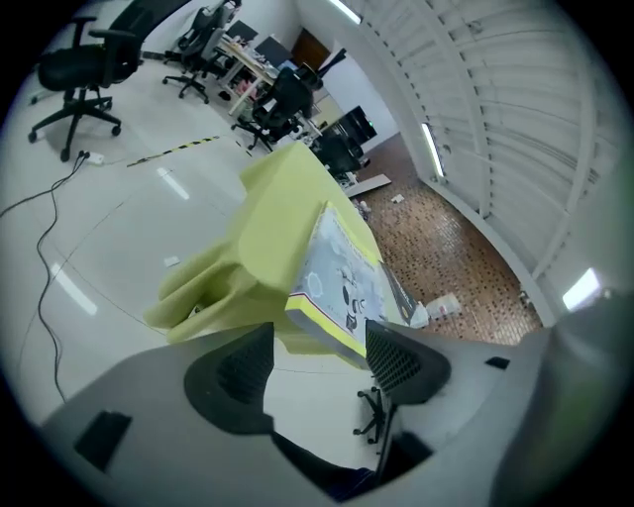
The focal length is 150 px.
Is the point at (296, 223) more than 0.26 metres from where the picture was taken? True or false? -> false
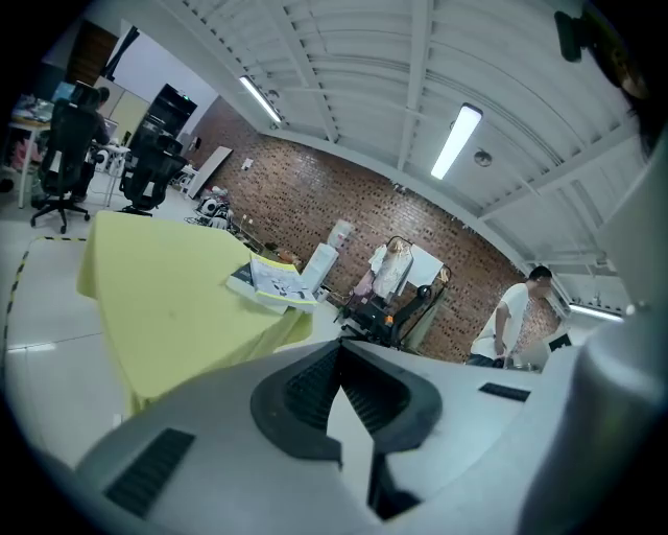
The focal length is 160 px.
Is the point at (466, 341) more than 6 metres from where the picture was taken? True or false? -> false
